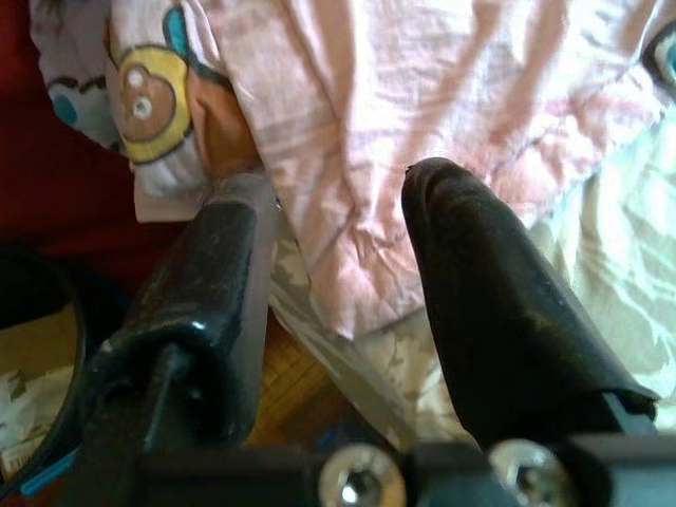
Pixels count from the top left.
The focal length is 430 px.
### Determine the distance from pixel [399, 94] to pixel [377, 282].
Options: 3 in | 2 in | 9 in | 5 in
5 in

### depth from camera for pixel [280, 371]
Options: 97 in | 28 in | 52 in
28 in

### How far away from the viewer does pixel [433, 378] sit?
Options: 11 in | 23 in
11 in

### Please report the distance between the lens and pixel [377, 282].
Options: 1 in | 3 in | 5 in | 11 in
11 in

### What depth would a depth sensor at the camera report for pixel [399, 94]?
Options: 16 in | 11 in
11 in

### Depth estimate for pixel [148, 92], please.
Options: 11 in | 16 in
11 in

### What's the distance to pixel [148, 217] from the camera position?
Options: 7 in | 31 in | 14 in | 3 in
14 in

